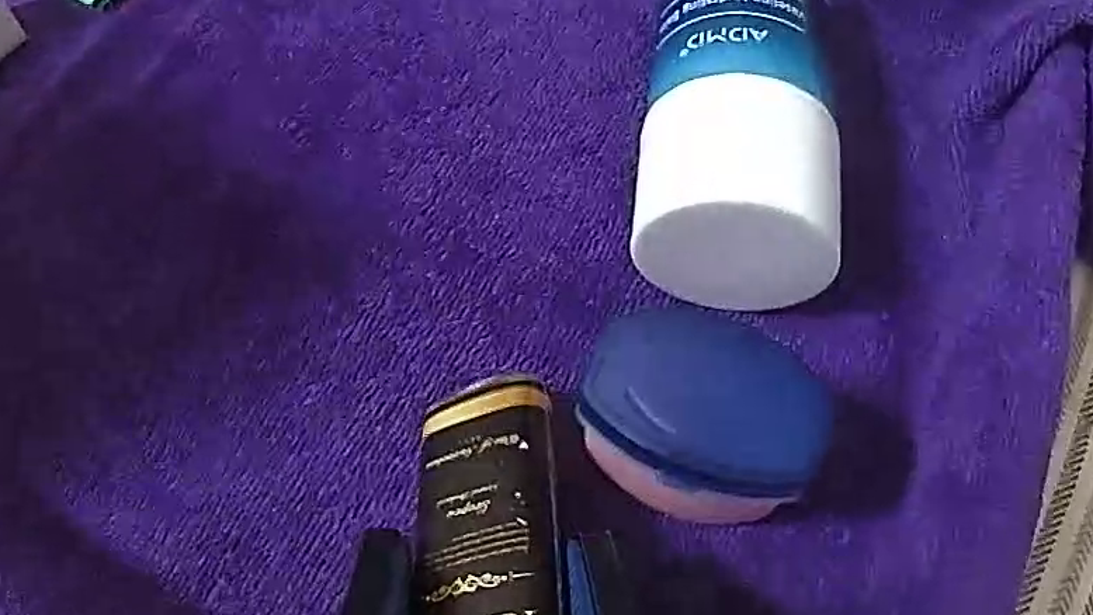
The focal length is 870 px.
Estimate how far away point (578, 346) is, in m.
0.152
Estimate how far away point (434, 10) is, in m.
0.191
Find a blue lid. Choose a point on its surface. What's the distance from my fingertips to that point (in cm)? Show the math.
Where the fingertips would meet: pixel (495, 577), depth ≈ 12.9 cm
Blue lid: pixel (707, 399), depth ≈ 11.3 cm
Forward = object depth - fingertip depth = 11.3 - 12.9 = -1.6 cm
Right of the fingertips ≈ 2.8 cm
Down from the fingertips ≈ -2.8 cm
Total distance = √(forward² + right² + down²) = √((-1.6)² + 2.8² + (-2.8)²) = 4.3 cm
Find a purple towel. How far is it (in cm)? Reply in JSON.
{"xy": [114, 348], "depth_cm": 16.1}
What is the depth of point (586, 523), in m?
0.138
